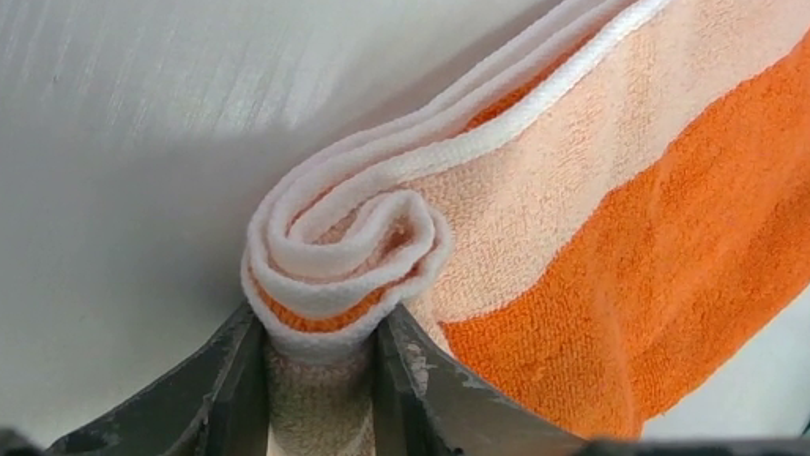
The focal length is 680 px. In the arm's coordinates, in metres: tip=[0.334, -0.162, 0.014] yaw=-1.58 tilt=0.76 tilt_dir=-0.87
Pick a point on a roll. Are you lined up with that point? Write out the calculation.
Roll: pixel (342, 235)
Going straight down, the gripper lands at: (300, 293)
Gap right in the image: about 0.003 m
Gap up in the image: about 0.018 m
Image right, in the arm's axes = (cos(yaw), sin(yaw)) = (cos(-1.58), sin(-1.58)) = (-0.009, -1.000)
Image up, in the arm's axes = (-sin(yaw), cos(yaw)) = (1.000, -0.009)
Move = gap right * image right + gap up * image up = 0.003 * (-0.009, -1.000) + 0.018 * (1.000, -0.009) = (0.018, -0.003) m
Goal = tip + move = (0.334, -0.162) + (0.018, -0.003) = (0.352, -0.165) m
Length of the move = sqrt(0.018^2 + (-0.003)^2) = 0.018 m
Lined up (within 0.02 m)? 0.018 < 0.02, so yes
